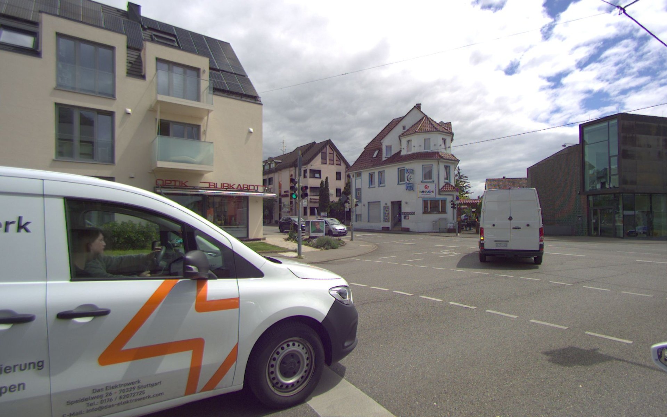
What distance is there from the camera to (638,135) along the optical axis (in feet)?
93.1

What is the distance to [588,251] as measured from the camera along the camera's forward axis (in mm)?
14548

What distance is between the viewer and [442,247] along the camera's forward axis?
1683 centimetres

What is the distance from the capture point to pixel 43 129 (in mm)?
13471

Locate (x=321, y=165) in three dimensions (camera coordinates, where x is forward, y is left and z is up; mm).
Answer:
(58327, 2438, 7441)

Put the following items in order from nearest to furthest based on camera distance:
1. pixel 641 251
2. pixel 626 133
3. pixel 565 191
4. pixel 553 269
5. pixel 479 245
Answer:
pixel 553 269 → pixel 479 245 → pixel 641 251 → pixel 626 133 → pixel 565 191

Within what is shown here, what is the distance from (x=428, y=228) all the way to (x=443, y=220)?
5.82 ft

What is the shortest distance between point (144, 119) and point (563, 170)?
3532 cm

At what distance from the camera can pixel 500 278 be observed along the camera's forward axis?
8406 millimetres

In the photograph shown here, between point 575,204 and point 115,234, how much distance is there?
1475 inches

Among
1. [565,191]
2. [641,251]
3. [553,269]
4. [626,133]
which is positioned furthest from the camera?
[565,191]

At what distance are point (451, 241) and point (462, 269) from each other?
10.3 metres

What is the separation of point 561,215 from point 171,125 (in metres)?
34.4

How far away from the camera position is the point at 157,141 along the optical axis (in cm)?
1459

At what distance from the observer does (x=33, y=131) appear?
13.3 m

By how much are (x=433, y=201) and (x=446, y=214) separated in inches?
73.0

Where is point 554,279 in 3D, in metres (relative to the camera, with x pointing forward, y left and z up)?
(8.42, -5.37, -1.61)

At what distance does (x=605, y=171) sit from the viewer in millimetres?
28373

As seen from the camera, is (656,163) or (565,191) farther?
(565,191)

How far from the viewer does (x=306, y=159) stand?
185ft

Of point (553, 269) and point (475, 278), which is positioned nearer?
point (475, 278)

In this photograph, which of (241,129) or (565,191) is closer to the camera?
(241,129)

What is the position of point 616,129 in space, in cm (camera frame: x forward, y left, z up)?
(2760, -2265, 629)
